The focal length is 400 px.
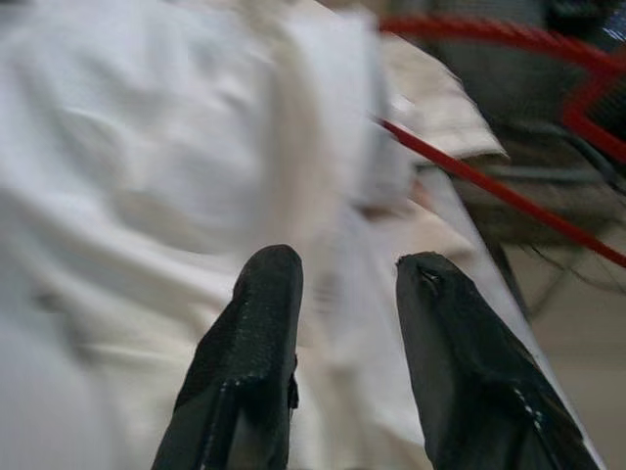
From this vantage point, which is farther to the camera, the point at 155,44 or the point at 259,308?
the point at 155,44

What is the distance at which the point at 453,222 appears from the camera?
27.1 cm

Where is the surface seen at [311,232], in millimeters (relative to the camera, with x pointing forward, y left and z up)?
(168, 1, 1)

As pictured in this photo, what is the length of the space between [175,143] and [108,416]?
12.0cm

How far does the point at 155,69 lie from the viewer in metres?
0.191

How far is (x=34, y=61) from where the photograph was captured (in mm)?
170

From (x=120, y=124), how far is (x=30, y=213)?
0.170 ft

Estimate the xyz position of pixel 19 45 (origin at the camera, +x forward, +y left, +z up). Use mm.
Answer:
(176, 132, 85)

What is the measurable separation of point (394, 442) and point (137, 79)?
7.67 inches

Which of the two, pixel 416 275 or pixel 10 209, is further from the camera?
pixel 10 209

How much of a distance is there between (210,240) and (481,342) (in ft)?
0.422

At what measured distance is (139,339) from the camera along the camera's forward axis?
0.521 feet

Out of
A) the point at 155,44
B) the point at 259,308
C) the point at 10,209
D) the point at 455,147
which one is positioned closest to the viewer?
the point at 259,308

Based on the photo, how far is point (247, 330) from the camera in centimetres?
6.6

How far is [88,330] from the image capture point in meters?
0.169

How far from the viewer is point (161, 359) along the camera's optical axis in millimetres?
158

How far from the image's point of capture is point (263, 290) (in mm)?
76

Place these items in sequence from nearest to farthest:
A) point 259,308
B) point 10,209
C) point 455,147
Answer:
point 259,308
point 10,209
point 455,147

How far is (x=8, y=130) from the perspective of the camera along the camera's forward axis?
16.5cm

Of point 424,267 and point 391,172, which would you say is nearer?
point 424,267

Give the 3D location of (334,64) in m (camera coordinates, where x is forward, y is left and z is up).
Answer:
(0.170, -0.008, 0.073)

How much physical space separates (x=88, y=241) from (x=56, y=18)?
0.118 m

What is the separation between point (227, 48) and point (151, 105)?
65 millimetres
